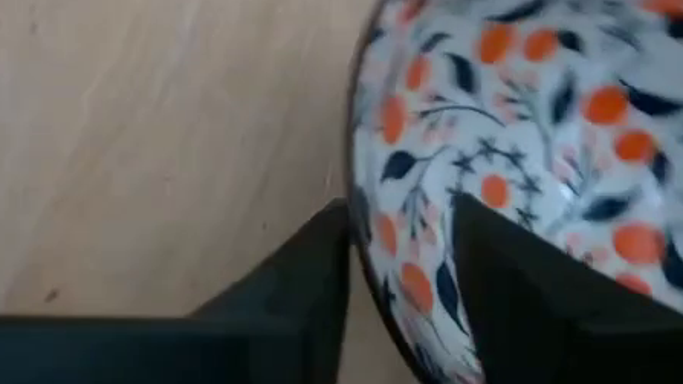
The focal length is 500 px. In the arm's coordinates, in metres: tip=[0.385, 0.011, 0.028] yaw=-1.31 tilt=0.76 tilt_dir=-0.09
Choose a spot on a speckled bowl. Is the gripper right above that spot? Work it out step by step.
Speckled bowl: at (572, 91)
Spot straight below the gripper: (354, 235)
Gap right in the picture: about 0.051 m
Gap up in the picture: about 0.036 m
Picture right, in the arm's axes = (cos(yaw), sin(yaw)) = (cos(-1.31), sin(-1.31)) = (0.258, -0.966)
Picture up, in the arm's axes = (-sin(yaw), cos(yaw)) = (0.966, 0.258)
Move = gap right * picture right + gap up * picture up = 0.051 * (0.258, -0.966) + 0.036 * (0.966, 0.258) = (0.048, -0.040) m
New position = tip + move = (0.385, 0.011) + (0.048, -0.040) = (0.433, -0.029) m
Distance to move = sqrt(0.048^2 + (-0.040)^2) = 0.062 m
Lined up (within 0.02 m)? 0.062 >= 0.02, so no
